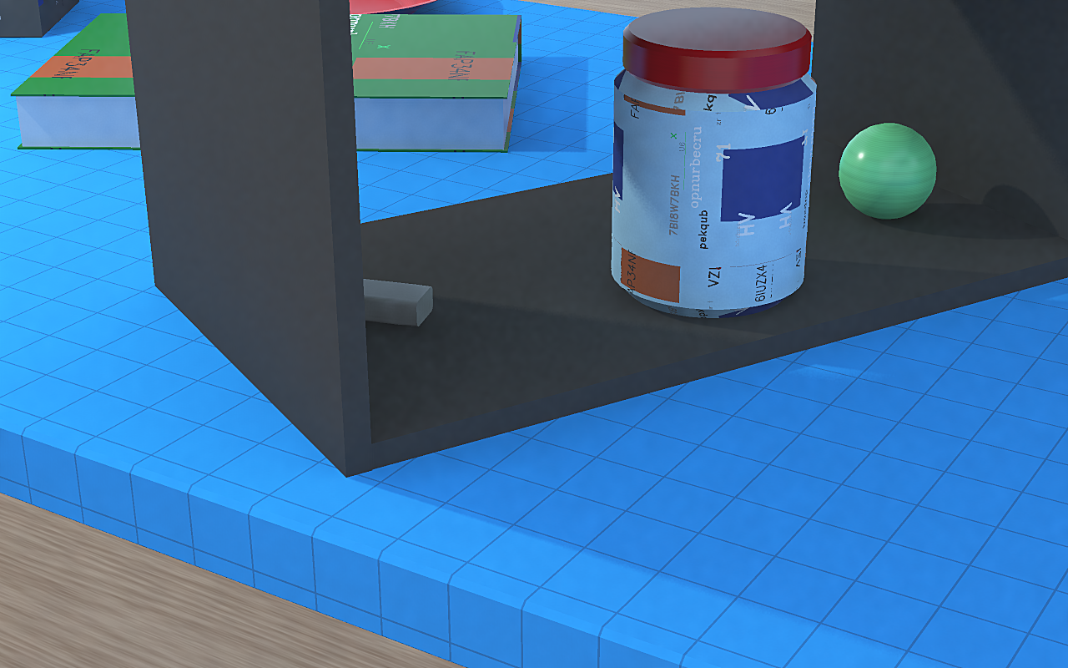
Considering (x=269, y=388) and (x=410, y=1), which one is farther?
(x=410, y=1)

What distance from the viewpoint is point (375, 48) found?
0.891 metres

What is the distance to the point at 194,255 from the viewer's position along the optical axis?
614 mm

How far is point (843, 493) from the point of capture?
0.516 meters

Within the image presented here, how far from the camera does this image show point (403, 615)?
49.0cm

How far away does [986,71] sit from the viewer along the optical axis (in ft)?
2.311

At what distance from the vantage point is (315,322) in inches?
20.51

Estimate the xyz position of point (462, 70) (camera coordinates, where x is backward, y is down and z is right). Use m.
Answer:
(-0.851, -0.133, -0.036)

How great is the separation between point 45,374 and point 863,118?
1.278ft

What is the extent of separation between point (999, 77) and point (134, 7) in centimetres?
34.9

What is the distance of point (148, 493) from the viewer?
53.3cm

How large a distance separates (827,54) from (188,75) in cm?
33.6

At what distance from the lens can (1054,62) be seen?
0.671 meters

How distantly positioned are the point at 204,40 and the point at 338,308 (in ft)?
0.373

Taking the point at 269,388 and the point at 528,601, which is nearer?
the point at 528,601

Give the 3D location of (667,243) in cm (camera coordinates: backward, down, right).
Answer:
(-60.2, -3.2, 4.8)

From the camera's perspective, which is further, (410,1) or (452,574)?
(410,1)

